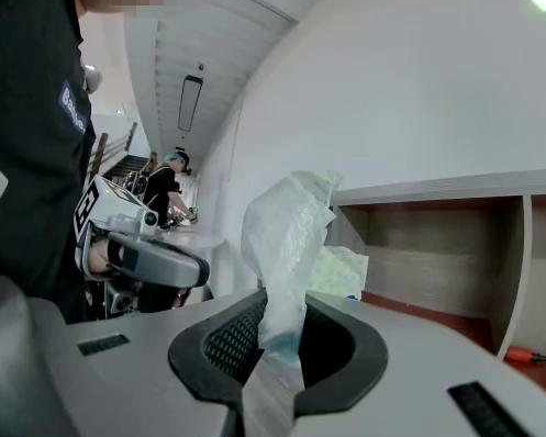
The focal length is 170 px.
- Point x=152, y=130 or point x=289, y=144, which one's closer? Tell me briefly.
- Of point x=289, y=144 and point x=152, y=130, the camera is closer to point x=289, y=144.
- Point x=349, y=73 or point x=240, y=127, which one's closer? Tell me briefly.
- Of point x=240, y=127 and point x=349, y=73, the camera is closer to point x=349, y=73.
- Point x=248, y=98 or point x=166, y=116, which one's closer? Tell me briefly.
- Of point x=166, y=116 and point x=248, y=98, the camera is closer to point x=248, y=98.
- Check: point x=265, y=118 nearer than 2 m to camera? True or false?
- true
